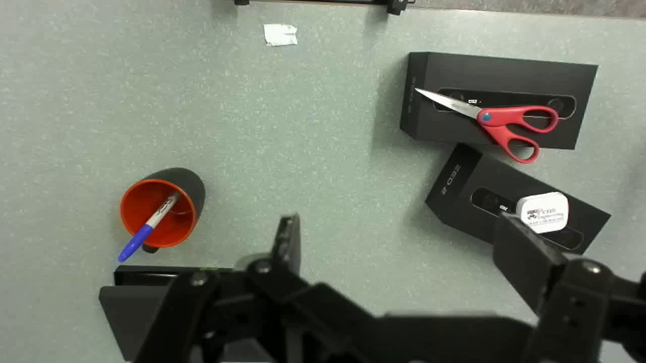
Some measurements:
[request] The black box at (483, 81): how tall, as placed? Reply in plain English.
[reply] It stands 7.6 cm high.
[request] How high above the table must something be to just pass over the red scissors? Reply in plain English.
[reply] Its top is 8.1 cm up.
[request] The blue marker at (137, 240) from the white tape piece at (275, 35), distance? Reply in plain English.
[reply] Close to 30.5 cm.
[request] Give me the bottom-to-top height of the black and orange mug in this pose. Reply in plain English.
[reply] Its top is 8.9 cm up.
